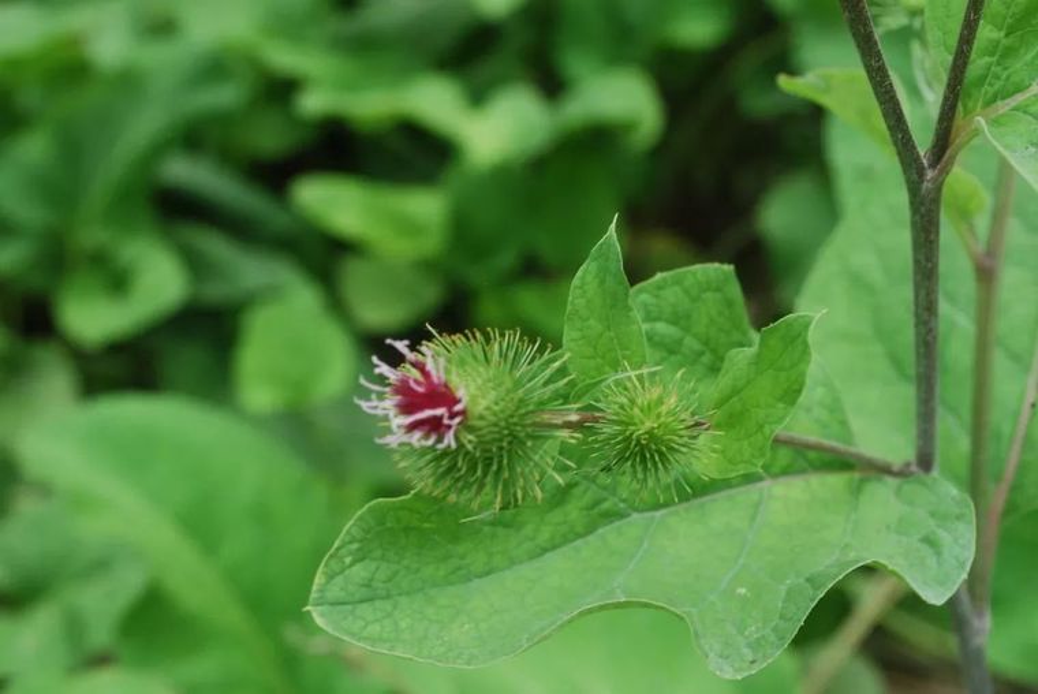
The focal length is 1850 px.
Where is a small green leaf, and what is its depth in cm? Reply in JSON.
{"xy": [633, 560], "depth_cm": 27.1}
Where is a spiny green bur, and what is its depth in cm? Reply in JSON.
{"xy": [495, 422], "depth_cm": 23.9}
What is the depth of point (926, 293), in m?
0.26
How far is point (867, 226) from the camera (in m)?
0.35
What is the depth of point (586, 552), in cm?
27.1
